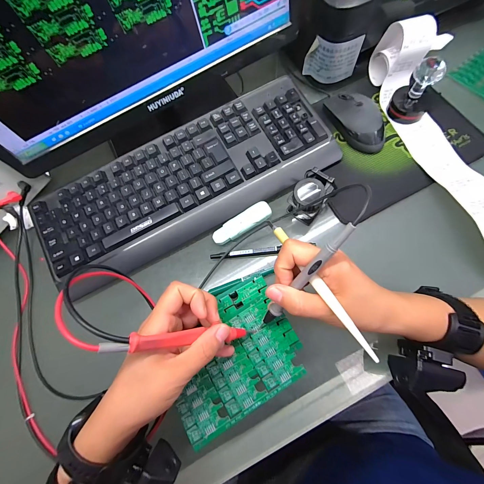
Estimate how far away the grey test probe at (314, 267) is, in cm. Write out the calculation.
Opposite edges: (354, 225), (264, 322)
Physical span: about 11.7 cm
Span in pixels = sqrt((354 - 264)^2 + (322 - 225)^2) = 132 px
Focal length: about 240 px
Depth = focal length * physical span / span in pixels = 240 * 11.7 / 132 = 21.3 cm
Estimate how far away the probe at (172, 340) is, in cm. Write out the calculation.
Opposite edges: (98, 346), (246, 330)
Physical span: about 12.6 cm
Span in pixels = sqrt((246 - 98)^2 + (346 - 330)^2) = 149 px
Depth = focal length * physical span / span in pixels = 240 * 12.6 / 149 = 20.3 cm
